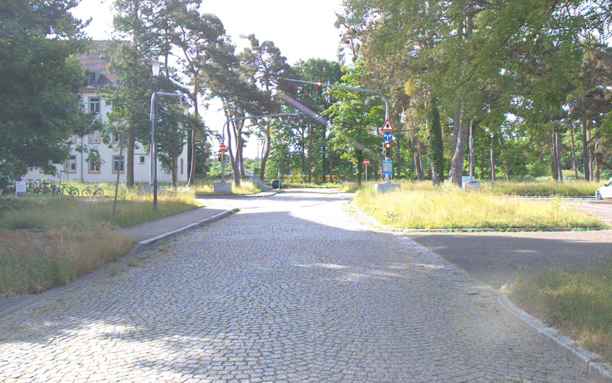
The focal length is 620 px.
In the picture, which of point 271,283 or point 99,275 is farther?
point 99,275

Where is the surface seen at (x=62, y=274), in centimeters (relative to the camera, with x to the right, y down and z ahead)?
(-378, 122, 983)

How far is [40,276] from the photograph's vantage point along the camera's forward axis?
965cm

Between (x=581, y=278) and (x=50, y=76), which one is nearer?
(x=581, y=278)

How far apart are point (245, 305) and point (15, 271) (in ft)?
12.7

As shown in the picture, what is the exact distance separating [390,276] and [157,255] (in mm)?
5400

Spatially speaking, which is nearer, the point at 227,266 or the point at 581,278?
the point at 581,278

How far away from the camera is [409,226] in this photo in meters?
19.2

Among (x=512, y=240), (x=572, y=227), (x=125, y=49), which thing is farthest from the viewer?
(x=125, y=49)

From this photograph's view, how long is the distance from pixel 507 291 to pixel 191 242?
8924 millimetres

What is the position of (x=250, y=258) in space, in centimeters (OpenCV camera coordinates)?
(-104, 120, 1177)

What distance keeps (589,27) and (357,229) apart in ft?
36.6

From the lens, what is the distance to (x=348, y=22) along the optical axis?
32.6ft

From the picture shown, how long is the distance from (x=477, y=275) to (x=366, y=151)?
2437 inches

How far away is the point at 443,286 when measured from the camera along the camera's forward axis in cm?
896

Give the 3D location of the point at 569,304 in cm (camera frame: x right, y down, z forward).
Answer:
(281, 115, 653)

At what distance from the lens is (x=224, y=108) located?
55870 mm

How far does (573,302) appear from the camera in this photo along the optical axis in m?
6.58

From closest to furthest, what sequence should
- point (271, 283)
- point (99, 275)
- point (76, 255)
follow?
1. point (271, 283)
2. point (76, 255)
3. point (99, 275)

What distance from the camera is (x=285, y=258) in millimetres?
11694

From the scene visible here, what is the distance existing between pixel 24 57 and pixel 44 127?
1486 mm

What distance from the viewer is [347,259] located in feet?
38.3

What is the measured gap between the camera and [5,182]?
1161cm
